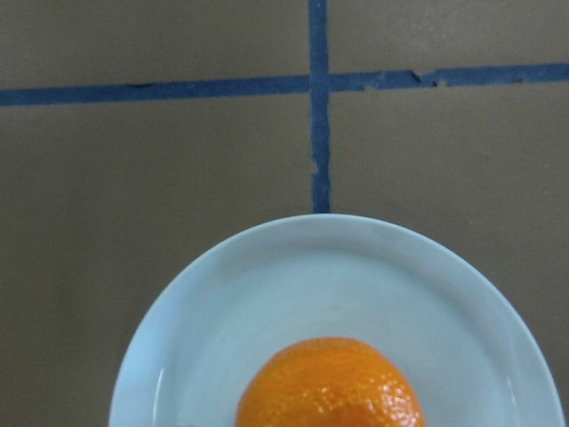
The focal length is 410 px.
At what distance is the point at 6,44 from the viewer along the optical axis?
23.6 cm

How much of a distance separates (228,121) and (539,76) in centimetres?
15.9

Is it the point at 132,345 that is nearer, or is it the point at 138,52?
the point at 132,345

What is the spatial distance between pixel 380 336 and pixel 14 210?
0.657 feet

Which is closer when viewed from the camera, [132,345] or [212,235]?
[132,345]

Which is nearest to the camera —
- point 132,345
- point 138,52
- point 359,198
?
point 132,345

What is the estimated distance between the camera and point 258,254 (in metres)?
0.194

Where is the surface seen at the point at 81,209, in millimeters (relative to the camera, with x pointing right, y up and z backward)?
(-108, 1, -216)

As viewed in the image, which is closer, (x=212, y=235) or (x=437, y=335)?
(x=437, y=335)

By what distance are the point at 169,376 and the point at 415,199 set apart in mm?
145

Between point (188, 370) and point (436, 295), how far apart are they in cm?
12.1

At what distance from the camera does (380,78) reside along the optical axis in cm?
21.3

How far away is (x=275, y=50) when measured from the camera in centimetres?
22.0

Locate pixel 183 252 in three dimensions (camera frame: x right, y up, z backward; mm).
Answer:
(-52, -20, -208)

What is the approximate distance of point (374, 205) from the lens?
203 mm

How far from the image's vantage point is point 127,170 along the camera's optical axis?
217 mm

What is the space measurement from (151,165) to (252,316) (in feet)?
0.311

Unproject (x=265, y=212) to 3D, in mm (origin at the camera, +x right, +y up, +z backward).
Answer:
(-10, 0, -207)

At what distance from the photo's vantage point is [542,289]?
0.190 meters

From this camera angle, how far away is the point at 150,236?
0.692ft

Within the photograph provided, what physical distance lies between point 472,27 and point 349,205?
11.4 centimetres

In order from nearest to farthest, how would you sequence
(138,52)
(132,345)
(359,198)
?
1. (132,345)
2. (359,198)
3. (138,52)

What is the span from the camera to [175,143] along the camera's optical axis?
217 millimetres
